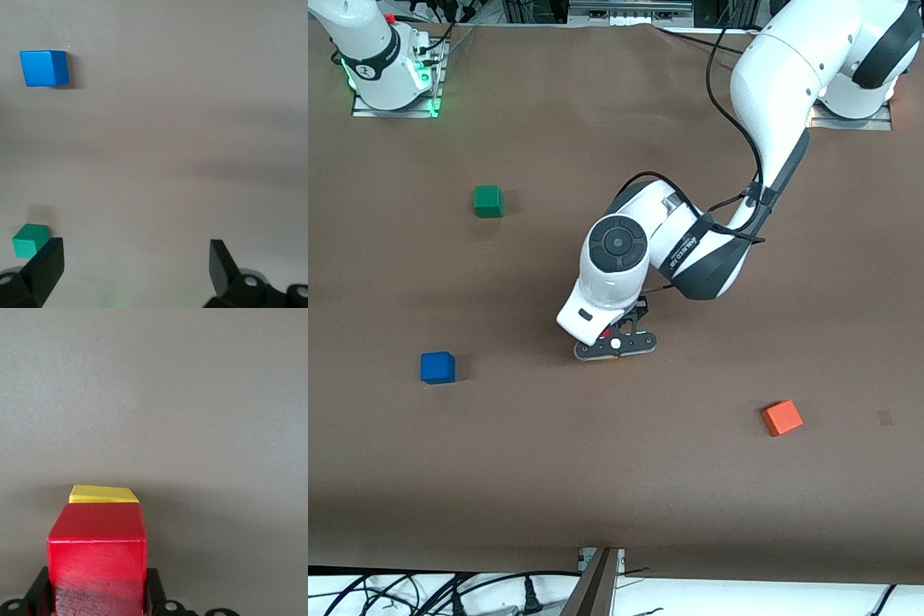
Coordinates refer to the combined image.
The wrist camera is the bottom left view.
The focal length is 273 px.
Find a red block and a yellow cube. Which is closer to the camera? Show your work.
Red block: at (96, 568), depth ≈ 13.7 cm
Yellow cube: at (103, 495), depth ≈ 20.8 cm
Depths: 13.7 < 20.8
Closer: red block
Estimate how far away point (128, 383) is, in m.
0.229
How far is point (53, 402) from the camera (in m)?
0.226
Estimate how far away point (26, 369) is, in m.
0.221
